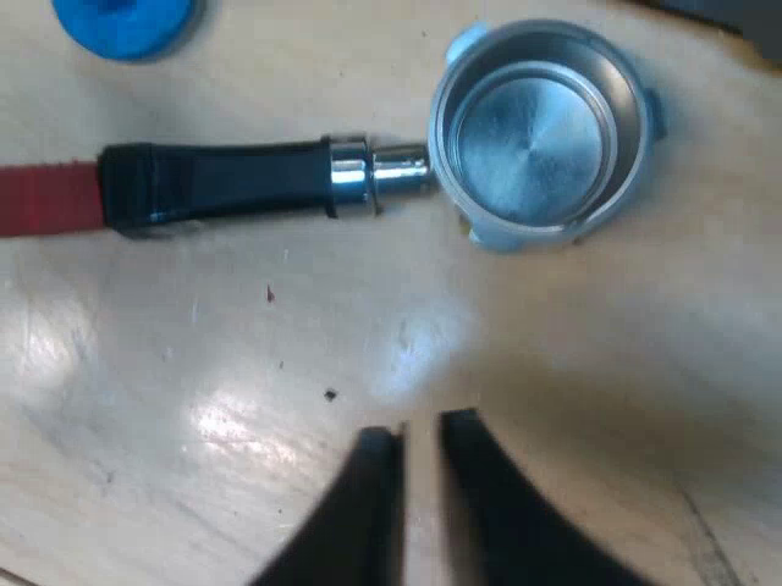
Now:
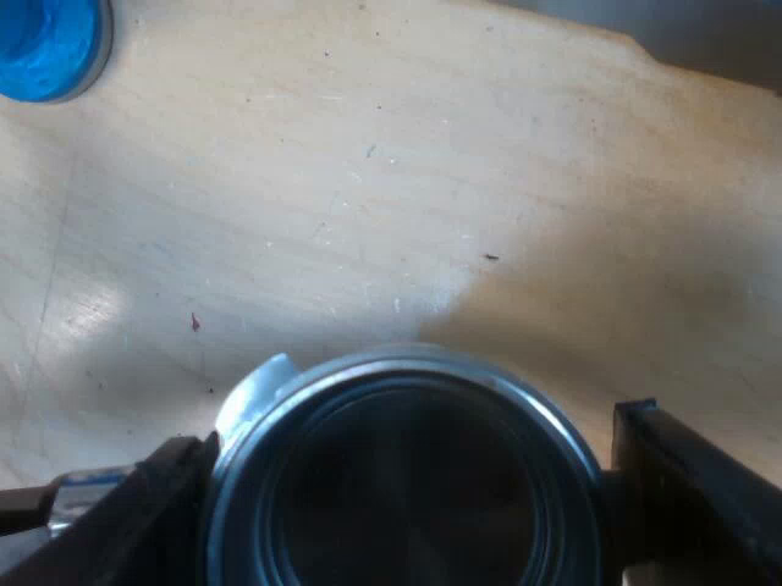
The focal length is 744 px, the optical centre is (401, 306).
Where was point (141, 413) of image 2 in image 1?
[206, 383]
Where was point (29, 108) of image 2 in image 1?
[110, 66]
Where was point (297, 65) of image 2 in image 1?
[395, 41]
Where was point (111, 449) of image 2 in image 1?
[170, 420]
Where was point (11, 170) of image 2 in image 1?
[85, 128]
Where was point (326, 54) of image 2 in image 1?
[425, 32]
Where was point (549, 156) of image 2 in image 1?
hidden
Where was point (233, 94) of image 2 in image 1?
[328, 66]
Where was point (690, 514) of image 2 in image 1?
on the gripper
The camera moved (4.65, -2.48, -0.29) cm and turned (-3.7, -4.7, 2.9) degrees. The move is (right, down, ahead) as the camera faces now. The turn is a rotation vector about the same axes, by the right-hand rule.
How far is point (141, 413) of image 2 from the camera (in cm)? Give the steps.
Match in image 1: (206, 383)
Lens distortion: small
Corrected for the turn = (206, 383) rotated by (3.7, 4.7, -2.9) degrees = (274, 342)
Shift in x = 274 − 141 = 133 px
Pixels from centre = 274 − 401 = -127 px
Depth = (focal length × move right − pixels from centre × move ahead) / shift = (744 × 4.65 − (-127) × (-0.29)) / 133 = (3459.6 − 36.83) / 133 = 3422.77 / 133 = 25.7 cm
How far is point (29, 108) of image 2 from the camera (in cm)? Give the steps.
Match in image 1: (110, 66)
Lens distortion: small
Corrected for the turn = (110, 66) rotated by (3.7, 4.7, -2.9) degrees = (160, 33)
Shift in x = 160 − 29 = 131 px
Pixels from centre = 160 − 401 = -241 px
Depth = (focal length × move right − pixels from centre × move ahead) / shift = (744 × 4.65 − (-241) × (-0.29)) / 131 = (3459.6 − 69.89) / 131 = 3389.71 / 131 = 25.9 cm
